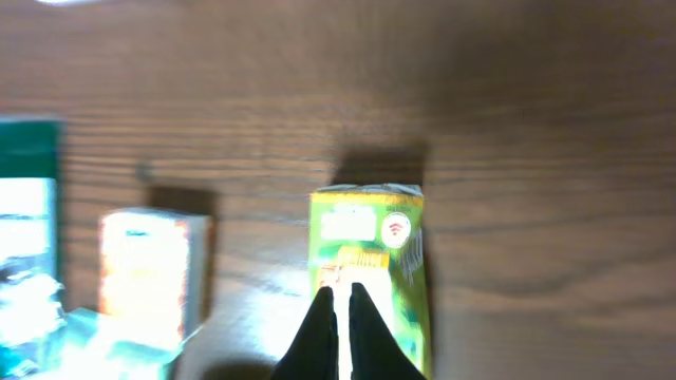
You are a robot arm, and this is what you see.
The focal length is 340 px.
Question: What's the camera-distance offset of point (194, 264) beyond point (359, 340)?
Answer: 13.8 cm

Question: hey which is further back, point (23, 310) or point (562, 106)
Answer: Point (23, 310)

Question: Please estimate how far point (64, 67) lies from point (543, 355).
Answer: 35.1 cm

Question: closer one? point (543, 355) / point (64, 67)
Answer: Point (543, 355)

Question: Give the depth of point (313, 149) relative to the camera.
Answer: 20.5 cm

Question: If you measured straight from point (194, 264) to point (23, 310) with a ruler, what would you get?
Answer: 13.6 cm

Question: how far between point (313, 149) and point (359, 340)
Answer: 15.1 cm

